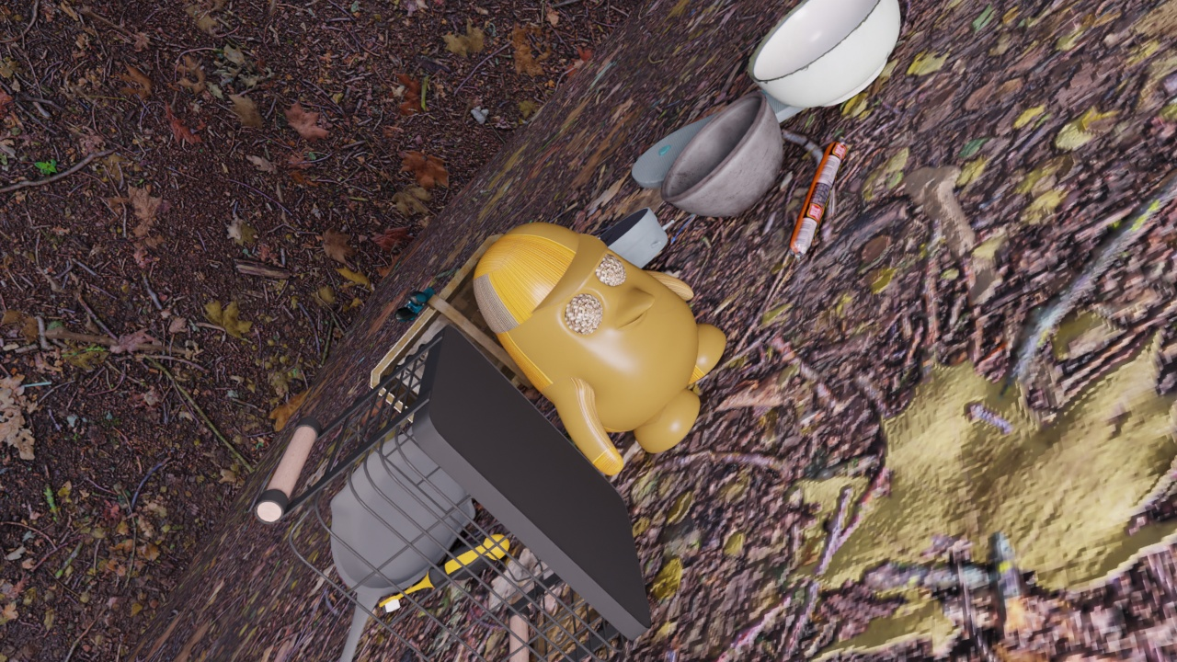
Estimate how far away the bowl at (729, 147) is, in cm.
87.6
